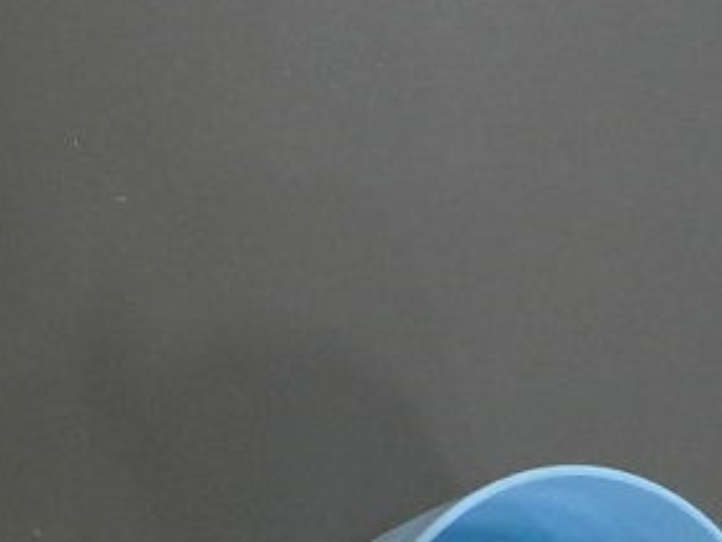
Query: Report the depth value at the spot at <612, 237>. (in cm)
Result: roughly 30 cm
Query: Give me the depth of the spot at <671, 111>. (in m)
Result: roughly 0.32 m
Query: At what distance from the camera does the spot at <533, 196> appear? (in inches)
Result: roughly 12 in
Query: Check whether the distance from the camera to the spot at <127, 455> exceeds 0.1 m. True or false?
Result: true
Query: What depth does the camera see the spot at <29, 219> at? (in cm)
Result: roughly 27 cm
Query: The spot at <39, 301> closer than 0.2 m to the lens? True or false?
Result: false
